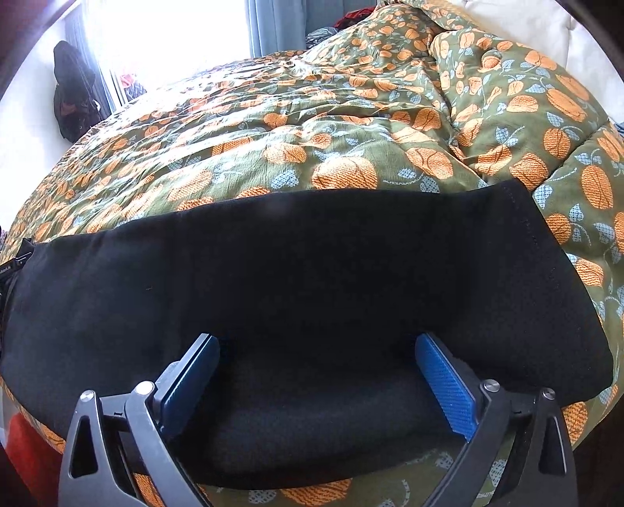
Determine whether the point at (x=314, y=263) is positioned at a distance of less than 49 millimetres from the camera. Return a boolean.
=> False
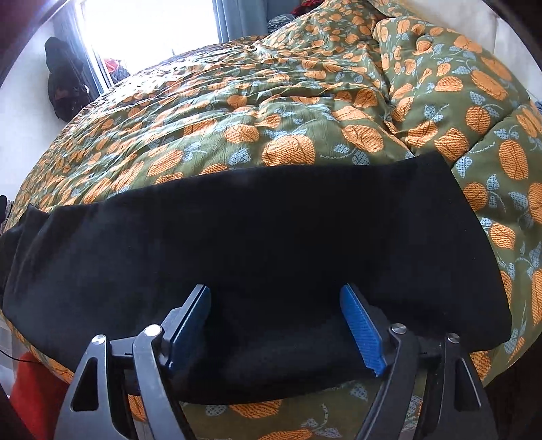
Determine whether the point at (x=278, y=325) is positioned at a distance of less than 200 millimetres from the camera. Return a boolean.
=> True
